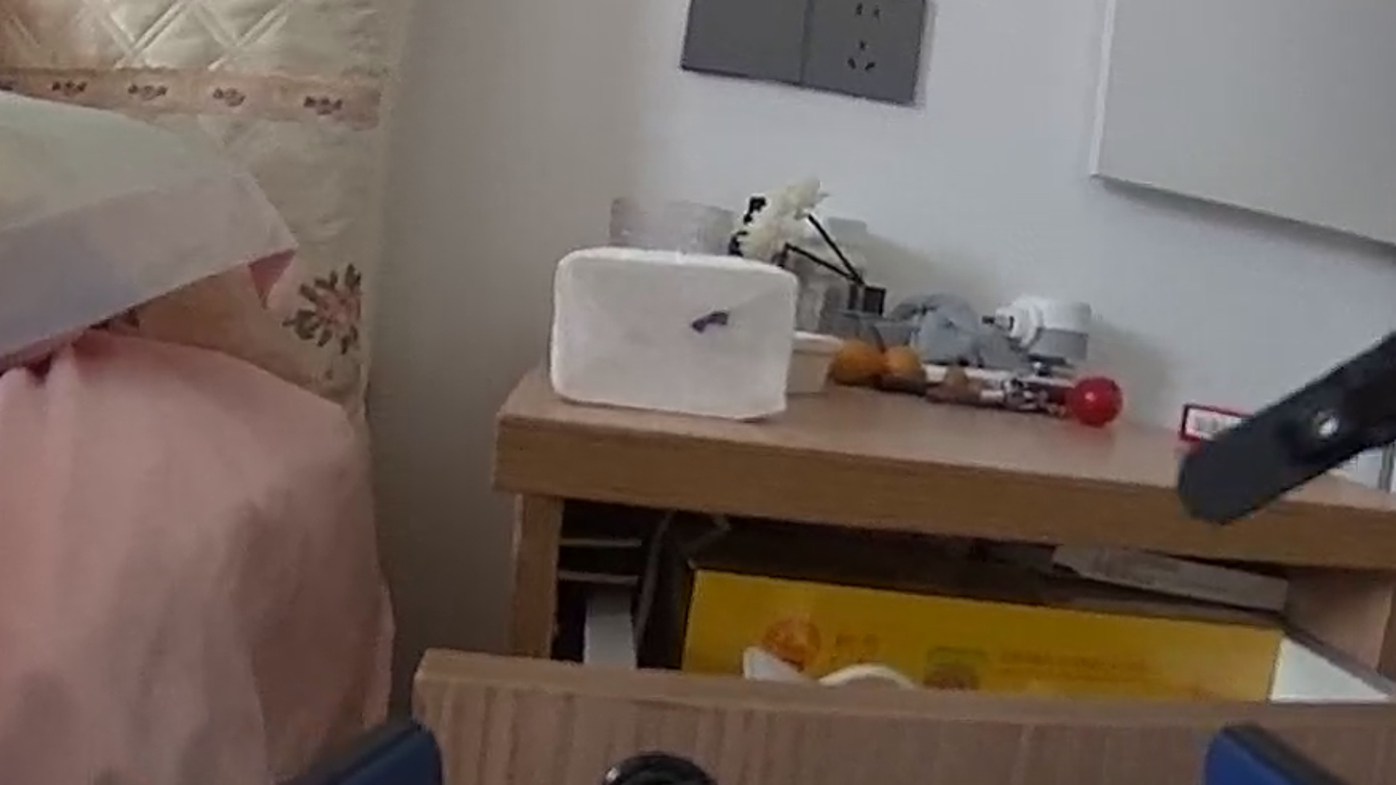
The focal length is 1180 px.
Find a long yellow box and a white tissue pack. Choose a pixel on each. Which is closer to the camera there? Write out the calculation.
Long yellow box: pixel (991, 646), depth ~ 47.6 cm
White tissue pack: pixel (646, 329), depth ~ 43.2 cm
Depths: 43.2 < 47.6
Closer: white tissue pack
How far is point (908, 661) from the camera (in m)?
0.465
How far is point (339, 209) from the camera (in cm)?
66.4
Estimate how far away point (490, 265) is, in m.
0.803
